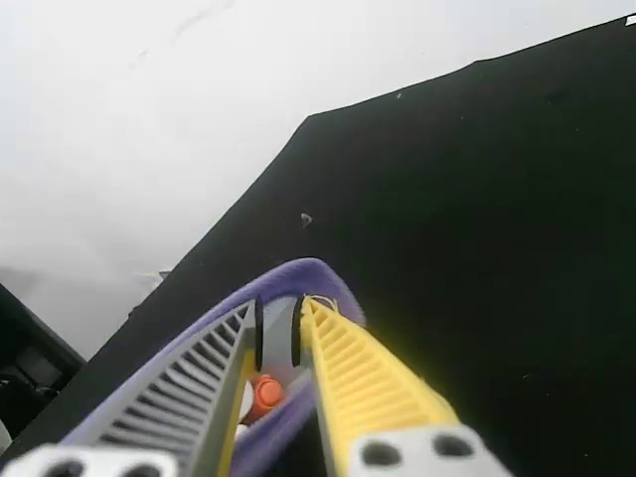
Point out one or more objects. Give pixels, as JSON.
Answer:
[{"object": "pouch", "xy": [323, 275]}]

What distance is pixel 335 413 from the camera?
0.287 ft

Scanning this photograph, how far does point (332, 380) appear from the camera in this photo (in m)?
0.098

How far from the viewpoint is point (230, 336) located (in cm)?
11.2

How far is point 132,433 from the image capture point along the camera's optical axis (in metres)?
0.078

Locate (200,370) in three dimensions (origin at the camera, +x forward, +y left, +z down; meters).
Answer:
(0.096, 0.023, 0.029)

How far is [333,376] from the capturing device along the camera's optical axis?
9.9 centimetres

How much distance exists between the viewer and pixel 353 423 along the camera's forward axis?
8.4 cm

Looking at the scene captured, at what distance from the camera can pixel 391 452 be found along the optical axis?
0.075 metres

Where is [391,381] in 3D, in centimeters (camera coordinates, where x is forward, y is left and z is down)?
(9.4, -1.7, 3.1)

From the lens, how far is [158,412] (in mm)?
83
